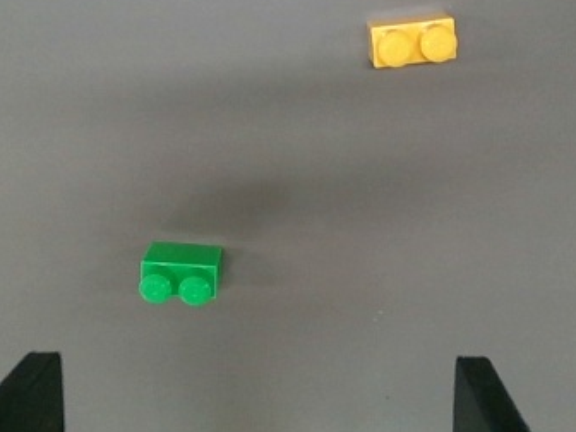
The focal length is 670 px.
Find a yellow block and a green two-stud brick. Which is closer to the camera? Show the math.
Yellow block: at (410, 42), depth ≈ 49.6 cm
Green two-stud brick: at (186, 270), depth ≈ 55.0 cm
Compare the depths: 49.6 < 55.0
Closer: yellow block
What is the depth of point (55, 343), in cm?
60.8
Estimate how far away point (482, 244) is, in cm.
58.6
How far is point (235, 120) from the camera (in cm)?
55.2
